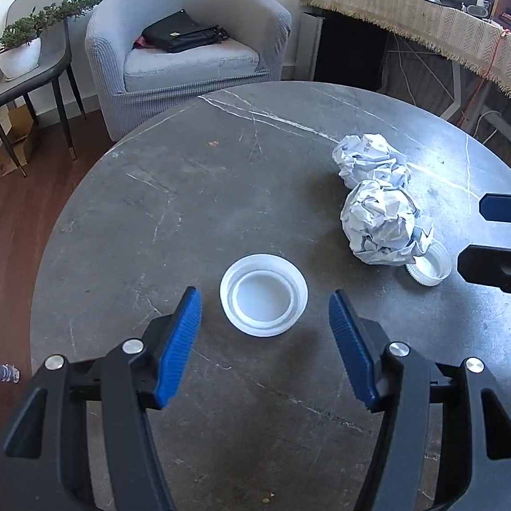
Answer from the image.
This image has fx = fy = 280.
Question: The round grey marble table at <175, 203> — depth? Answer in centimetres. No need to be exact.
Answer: Roughly 17 centimetres

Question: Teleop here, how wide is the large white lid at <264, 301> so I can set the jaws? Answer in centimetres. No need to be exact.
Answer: Roughly 4 centimetres

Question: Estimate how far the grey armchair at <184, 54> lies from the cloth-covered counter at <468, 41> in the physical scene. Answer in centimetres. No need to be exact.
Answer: Roughly 95 centimetres

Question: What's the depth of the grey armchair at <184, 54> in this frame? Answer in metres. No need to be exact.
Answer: Roughly 0.83 metres

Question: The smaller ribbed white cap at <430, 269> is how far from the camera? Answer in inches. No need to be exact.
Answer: Roughly 6 inches

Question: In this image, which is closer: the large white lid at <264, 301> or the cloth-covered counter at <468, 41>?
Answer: The large white lid

